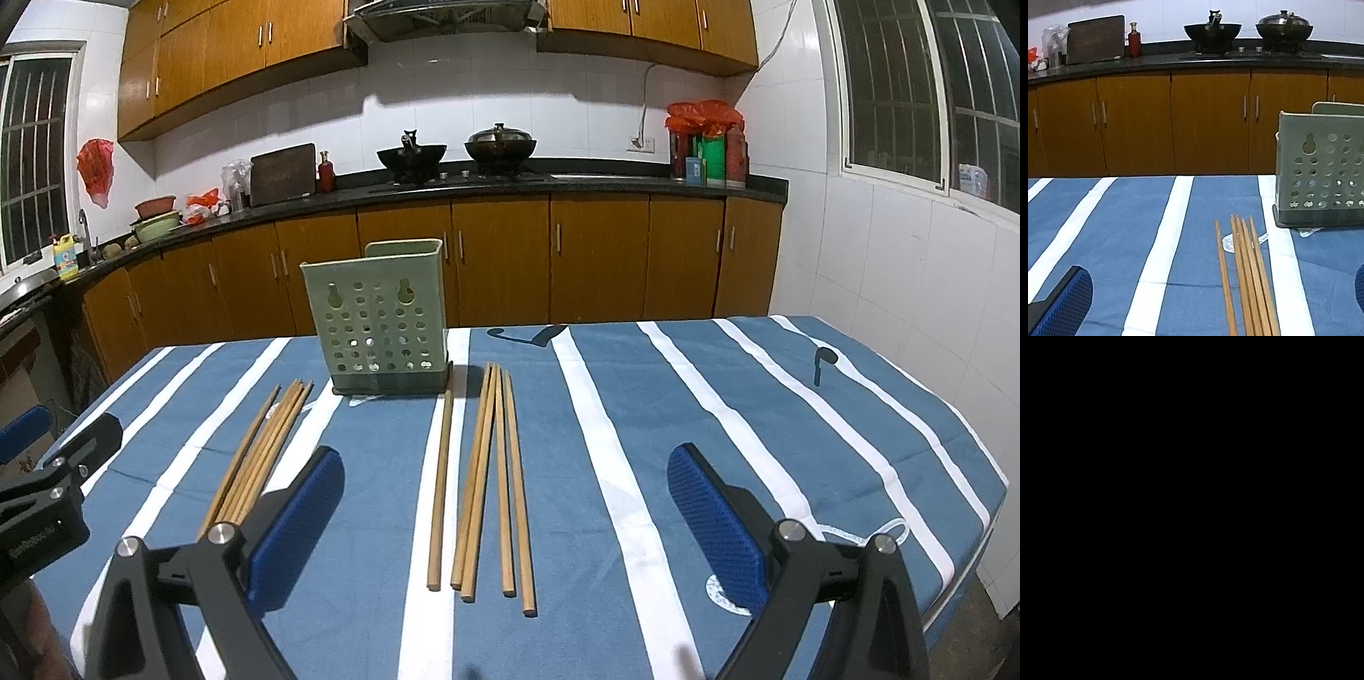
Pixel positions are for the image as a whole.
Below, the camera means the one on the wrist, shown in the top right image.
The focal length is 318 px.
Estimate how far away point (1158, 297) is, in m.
0.28
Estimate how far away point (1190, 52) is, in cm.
177.4
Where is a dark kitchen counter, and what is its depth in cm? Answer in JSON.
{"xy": [1276, 60], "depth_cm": 140.0}
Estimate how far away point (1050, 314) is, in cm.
8.1
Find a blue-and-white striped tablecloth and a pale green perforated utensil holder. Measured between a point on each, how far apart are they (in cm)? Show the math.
Blue-and-white striped tablecloth: pixel (1133, 242), depth ~ 35.5 cm
Pale green perforated utensil holder: pixel (1330, 167), depth ~ 34.9 cm
Gap across the image ~ 24.4 cm
Depth gap = 35.5 - 34.9 = 0.6 cm
Straight-line distance = sqrt(gap across the image**2 + depth gap**2) = sqrt(24.4**2 + 0.6**2) = 24.4 cm
